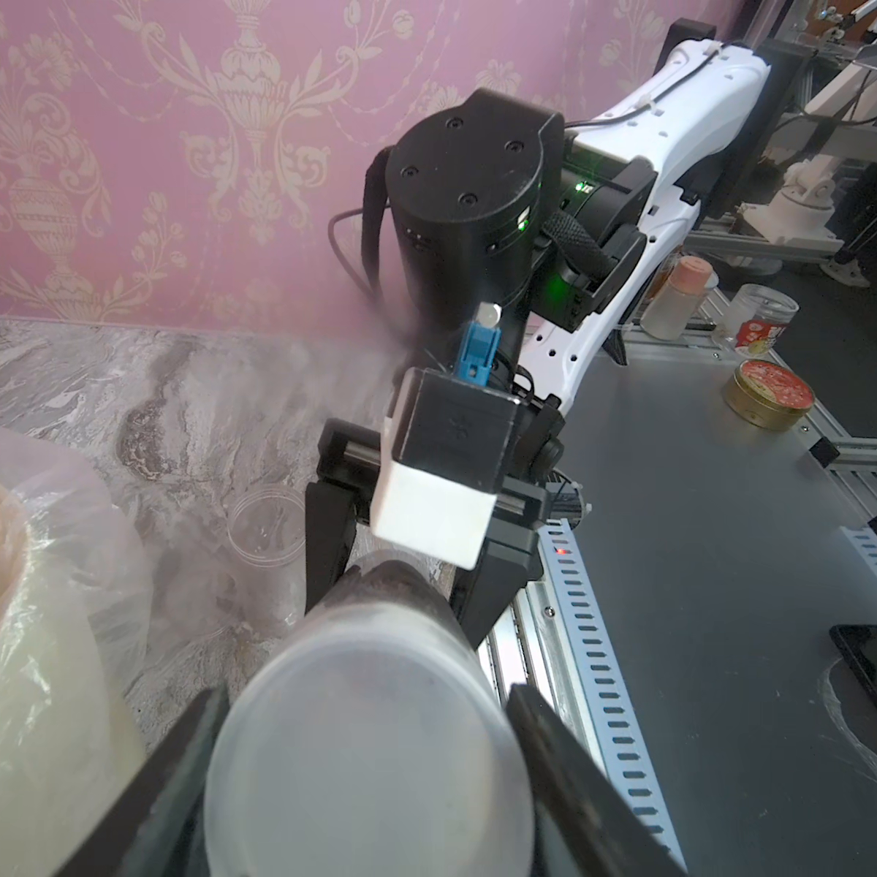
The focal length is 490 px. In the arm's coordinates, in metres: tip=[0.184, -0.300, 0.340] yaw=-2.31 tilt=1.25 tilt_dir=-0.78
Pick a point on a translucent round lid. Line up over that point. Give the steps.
Translucent round lid: at (367, 759)
Where the gripper would land: (370, 709)
Gap right in the image ≈ -0.001 m
Gap up in the image ≈ -0.009 m
Image right, in the arm's axes = (cos(yaw), sin(yaw)) = (cos(-2.31), sin(-2.31)) = (-0.674, -0.739)
Image up, in the arm's axes = (-sin(yaw), cos(yaw)) = (0.739, -0.674)
Move = gap right × image right + gap up × image up = -0.001 × (-0.674, -0.739) + (-0.009) × (0.739, -0.674) = (-0.006, 0.007) m
Goal = tip + move = (0.184, -0.300) + (-0.006, 0.007) = (0.178, -0.293) m
Distance to move = √((-0.006)² + 0.007²) = 0.009 m
Already lined up (within 0.02 m)? 0.009 < 0.02, so yes
